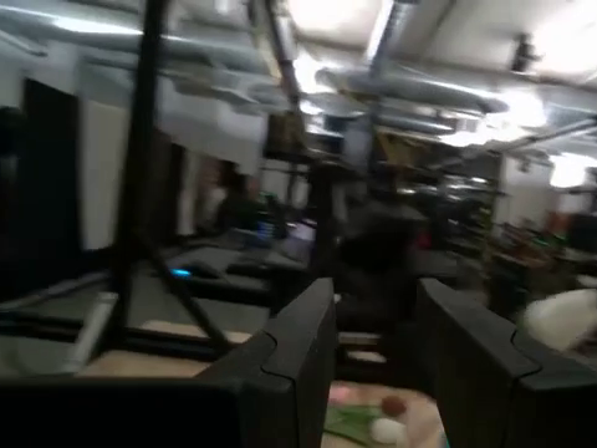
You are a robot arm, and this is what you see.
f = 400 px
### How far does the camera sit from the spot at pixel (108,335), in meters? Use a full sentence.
From the viewpoint of this photo, the spot at pixel (108,335) is 0.782 m away.

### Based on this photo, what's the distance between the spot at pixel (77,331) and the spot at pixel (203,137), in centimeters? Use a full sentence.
The segment joining the spot at pixel (77,331) and the spot at pixel (203,137) has a length of 512.3 cm.

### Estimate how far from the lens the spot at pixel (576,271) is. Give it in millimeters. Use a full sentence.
From the lens, the spot at pixel (576,271) is about 4224 mm away.

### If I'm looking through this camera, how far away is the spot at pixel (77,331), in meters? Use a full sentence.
The camera is separated from the spot at pixel (77,331) by 0.820 m.

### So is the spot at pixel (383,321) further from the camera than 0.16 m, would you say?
Yes

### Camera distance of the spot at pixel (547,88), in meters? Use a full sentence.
Along the camera's viewing axis, the spot at pixel (547,88) is 4.275 m out.

